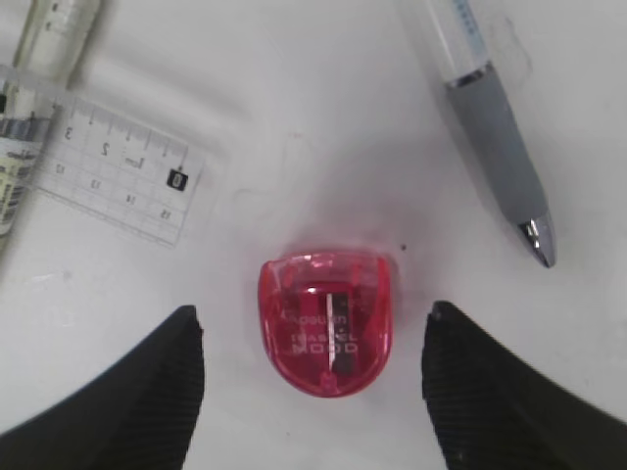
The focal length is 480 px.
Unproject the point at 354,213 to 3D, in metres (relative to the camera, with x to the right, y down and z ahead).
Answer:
(0.011, -0.001, 0.137)

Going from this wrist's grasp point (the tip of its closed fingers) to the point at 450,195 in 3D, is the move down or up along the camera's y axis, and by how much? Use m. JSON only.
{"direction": "up", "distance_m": 0.031}

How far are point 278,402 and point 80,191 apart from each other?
0.093 meters

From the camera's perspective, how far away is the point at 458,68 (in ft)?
0.372

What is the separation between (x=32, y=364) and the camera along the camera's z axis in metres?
0.169

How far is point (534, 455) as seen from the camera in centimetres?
6.5

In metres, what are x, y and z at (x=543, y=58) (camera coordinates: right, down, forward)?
(0.055, -0.039, 0.118)

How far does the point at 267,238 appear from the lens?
0.467 feet

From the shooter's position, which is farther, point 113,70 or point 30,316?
point 30,316

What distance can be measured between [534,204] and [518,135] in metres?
0.018

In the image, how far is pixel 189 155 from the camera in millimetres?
136

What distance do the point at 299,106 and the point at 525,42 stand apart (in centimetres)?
5.8

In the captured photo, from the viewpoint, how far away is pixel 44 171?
141mm

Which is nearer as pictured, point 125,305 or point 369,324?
point 369,324

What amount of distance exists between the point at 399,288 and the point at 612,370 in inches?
2.68

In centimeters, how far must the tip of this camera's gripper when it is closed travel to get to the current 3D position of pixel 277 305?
1.5

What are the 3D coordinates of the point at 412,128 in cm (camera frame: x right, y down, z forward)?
(2.6, -2.3, 12.7)

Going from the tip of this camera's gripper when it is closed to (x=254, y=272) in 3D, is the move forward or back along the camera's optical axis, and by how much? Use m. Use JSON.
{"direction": "forward", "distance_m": 0.025}

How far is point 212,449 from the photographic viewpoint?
17.4cm

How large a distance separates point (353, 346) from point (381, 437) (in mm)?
50

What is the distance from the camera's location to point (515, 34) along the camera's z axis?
0.117m

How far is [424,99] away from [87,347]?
0.135 metres

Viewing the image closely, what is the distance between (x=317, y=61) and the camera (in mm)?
124

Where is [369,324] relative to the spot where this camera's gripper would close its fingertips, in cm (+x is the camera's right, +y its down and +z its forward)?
(1.6, 0.4, 1.1)

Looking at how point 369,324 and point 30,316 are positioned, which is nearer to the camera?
point 369,324
